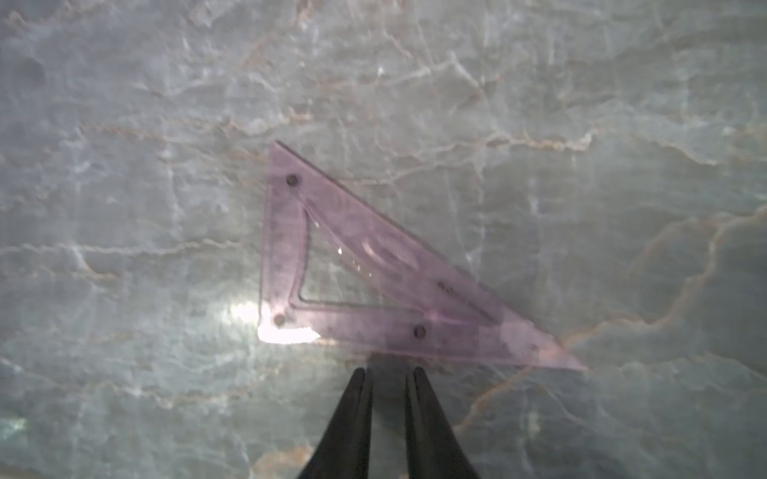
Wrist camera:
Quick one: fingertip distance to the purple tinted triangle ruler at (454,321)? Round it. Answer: 3 centimeters
